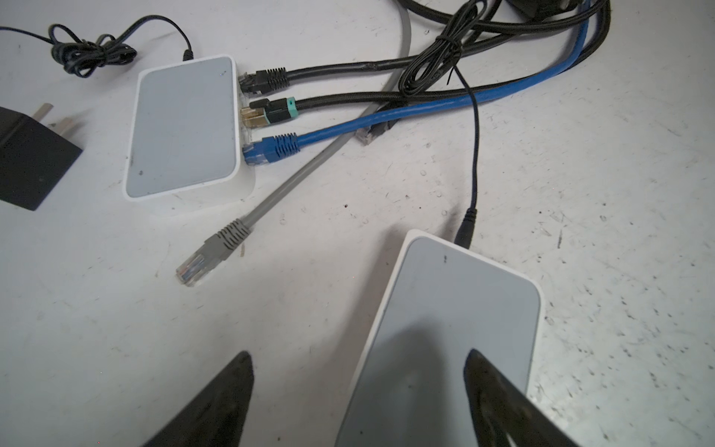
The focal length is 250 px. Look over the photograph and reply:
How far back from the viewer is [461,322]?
0.373 feet

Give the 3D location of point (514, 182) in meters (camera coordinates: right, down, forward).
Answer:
(0.103, -0.021, 0.162)

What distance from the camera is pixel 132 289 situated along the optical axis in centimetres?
14.7

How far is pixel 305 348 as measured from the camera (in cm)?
13.2

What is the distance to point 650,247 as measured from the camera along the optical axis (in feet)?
0.474

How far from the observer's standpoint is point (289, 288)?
14.4 centimetres

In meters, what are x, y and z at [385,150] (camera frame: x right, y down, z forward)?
(0.021, -0.044, 0.175)

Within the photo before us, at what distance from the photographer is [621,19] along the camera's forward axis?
21.5 cm

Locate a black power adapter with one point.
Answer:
(27, 166)

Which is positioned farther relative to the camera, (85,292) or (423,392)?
(85,292)

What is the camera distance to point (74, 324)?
0.462 ft

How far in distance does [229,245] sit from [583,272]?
202mm

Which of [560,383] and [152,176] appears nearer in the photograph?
[560,383]

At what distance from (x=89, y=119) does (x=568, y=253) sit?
0.346m

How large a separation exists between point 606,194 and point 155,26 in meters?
0.385

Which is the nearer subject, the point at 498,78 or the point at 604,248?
the point at 604,248

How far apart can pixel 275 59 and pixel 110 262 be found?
18.1 cm

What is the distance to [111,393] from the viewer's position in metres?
0.128

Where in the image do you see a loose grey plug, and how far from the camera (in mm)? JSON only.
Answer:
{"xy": [201, 259], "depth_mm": 146}
